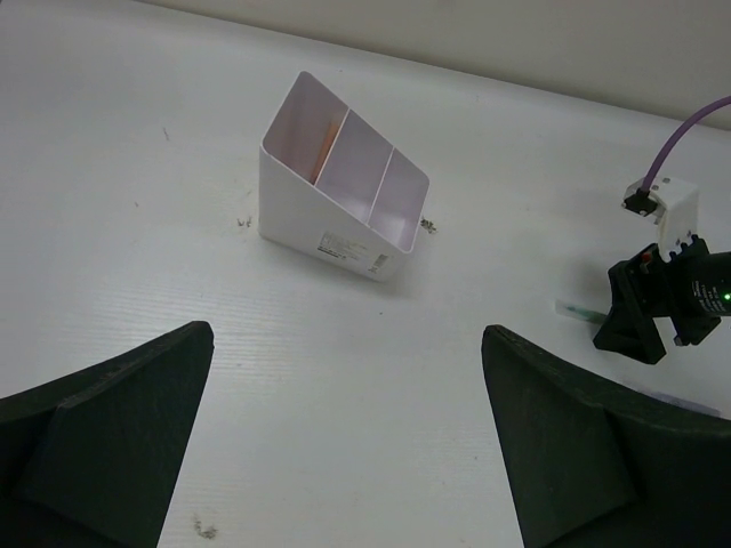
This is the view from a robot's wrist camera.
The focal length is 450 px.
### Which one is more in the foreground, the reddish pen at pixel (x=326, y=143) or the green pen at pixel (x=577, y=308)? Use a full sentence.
When the reddish pen at pixel (x=326, y=143) and the green pen at pixel (x=577, y=308) are compared by distance to the camera, the closer is the reddish pen.

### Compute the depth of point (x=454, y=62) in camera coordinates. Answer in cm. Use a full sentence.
From the viewpoint of this photo, point (x=454, y=62) is 60.5 centimetres away.

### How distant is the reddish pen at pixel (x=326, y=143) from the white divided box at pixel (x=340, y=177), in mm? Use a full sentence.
As the crow flies, the white divided box at pixel (x=340, y=177) to the reddish pen at pixel (x=326, y=143) is 59 millimetres.

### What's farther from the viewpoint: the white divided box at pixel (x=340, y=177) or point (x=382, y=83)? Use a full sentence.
Of the white divided box at pixel (x=340, y=177) and point (x=382, y=83), the one farther from the camera is point (x=382, y=83).

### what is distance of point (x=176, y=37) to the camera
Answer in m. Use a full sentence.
Along the camera's viewing axis, point (x=176, y=37) is 0.519 metres out.

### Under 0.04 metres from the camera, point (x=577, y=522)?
No

